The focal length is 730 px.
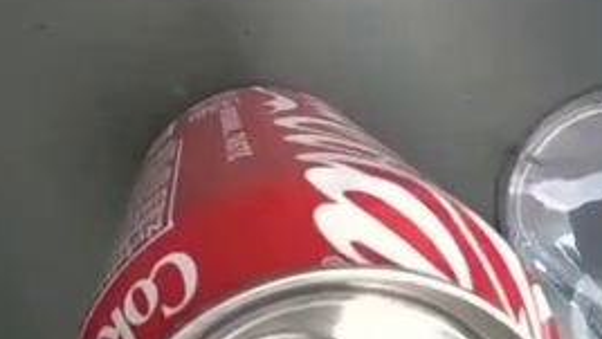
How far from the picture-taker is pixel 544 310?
86mm

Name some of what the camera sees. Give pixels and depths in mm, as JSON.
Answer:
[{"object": "red Coke can", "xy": [295, 263], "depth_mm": 72}]

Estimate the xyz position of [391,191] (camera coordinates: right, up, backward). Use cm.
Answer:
(1.0, -0.3, -8.4)

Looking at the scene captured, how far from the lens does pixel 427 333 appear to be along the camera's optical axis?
0.07m

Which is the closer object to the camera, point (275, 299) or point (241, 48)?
point (275, 299)

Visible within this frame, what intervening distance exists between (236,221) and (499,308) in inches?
1.15

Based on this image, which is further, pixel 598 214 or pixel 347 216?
pixel 598 214

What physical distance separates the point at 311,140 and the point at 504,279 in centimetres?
3.7

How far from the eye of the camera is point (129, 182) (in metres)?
0.19

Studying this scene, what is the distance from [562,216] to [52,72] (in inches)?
5.65

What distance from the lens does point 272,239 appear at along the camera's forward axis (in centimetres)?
7.5

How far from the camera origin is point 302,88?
0.636ft

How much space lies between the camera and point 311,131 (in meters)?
0.12

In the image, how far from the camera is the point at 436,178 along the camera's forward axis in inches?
8.02

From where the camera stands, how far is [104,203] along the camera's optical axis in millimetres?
192

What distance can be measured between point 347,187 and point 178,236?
0.02m

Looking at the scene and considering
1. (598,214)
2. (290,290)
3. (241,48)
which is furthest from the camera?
(598,214)

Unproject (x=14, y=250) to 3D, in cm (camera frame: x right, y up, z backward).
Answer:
(-7.8, -2.2, -19.1)
